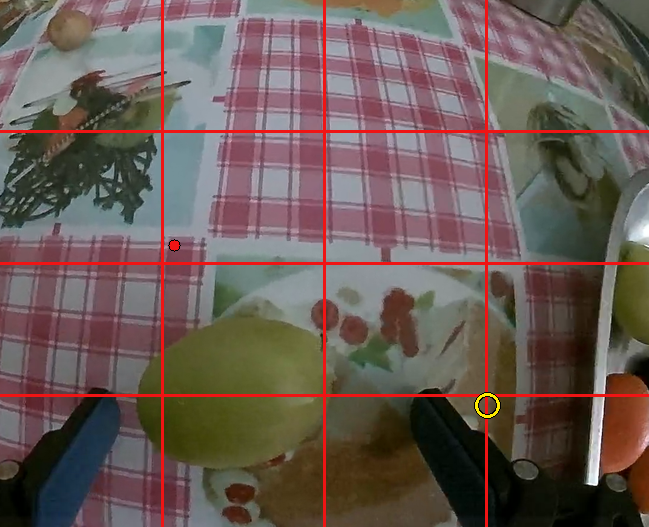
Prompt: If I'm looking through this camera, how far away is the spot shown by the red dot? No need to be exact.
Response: 12 cm.

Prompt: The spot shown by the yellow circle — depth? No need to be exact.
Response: Roughly 12 cm from the viewpoint.

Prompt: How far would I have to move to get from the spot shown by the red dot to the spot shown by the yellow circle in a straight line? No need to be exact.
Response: Best guess: 13 cm.

